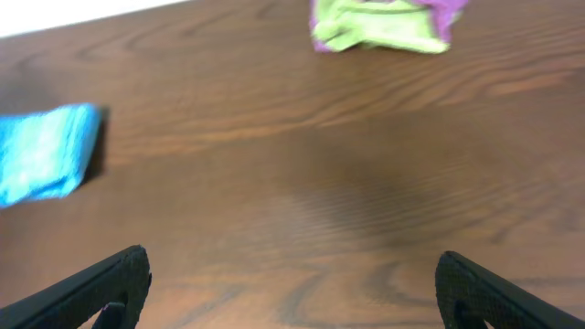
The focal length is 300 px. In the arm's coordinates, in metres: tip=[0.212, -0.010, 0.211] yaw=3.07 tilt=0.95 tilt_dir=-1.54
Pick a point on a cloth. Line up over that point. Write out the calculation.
Cloth: pixel (47, 138)
Where the gripper would land: (321, 312)
Offset right in the image ≈ -0.340 m
Offset up in the image ≈ 0.195 m
Image right, in the arm's axes = (cos(yaw), sin(yaw)) = (cos(3.07), sin(3.07)) = (-0.997, 0.072)
Image up, in the arm's axes = (-sin(yaw), cos(yaw)) = (-0.072, -0.997)
Move = offset right · image right + offset up · image up = -0.340 · (-0.997, 0.072) + 0.195 · (-0.072, -0.997) = (0.325, -0.219) m
New position = tip + move = (0.212, -0.010) + (0.325, -0.219) = (0.537, -0.229) m
Length of the move = √(0.325² + (-0.219)²) = 0.392 m
Lined up before moving (within 0.02 m)? 0.392 ≥ 0.02, so no
